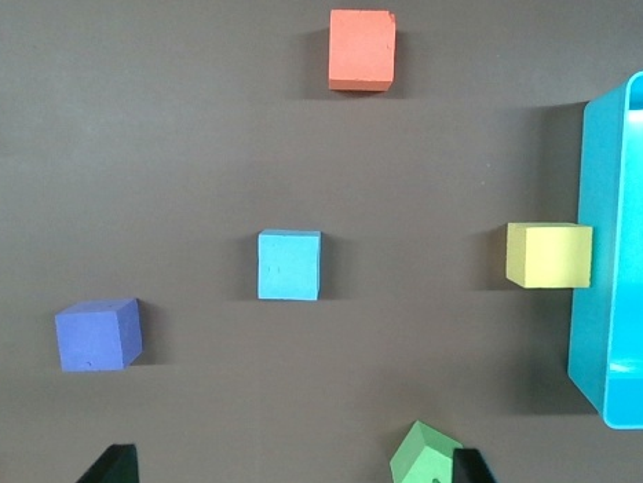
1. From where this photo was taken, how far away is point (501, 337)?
It's about 57.5 cm away.
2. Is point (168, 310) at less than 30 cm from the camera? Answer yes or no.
no
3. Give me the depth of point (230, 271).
Approximately 57.4 cm.
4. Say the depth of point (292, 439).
Estimated at 59.4 cm.
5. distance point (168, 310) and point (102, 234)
Around 10.6 cm, point to point.
